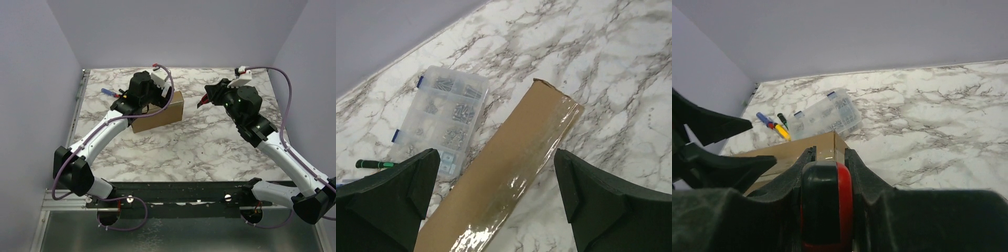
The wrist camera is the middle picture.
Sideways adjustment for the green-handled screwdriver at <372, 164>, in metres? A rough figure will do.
Left by 0.26 m.
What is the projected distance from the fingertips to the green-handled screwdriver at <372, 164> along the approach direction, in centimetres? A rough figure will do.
About 13 cm.
